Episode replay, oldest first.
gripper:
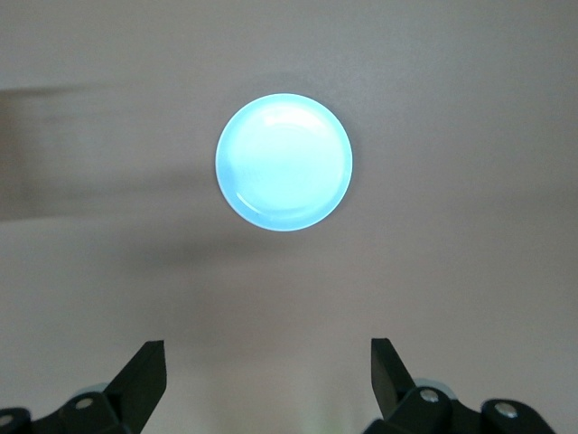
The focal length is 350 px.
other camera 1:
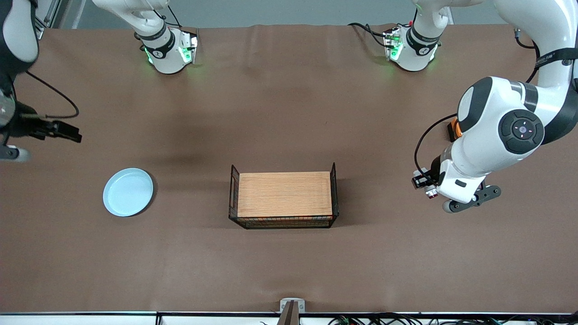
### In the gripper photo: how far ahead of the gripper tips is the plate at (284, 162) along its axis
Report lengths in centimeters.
34 centimeters

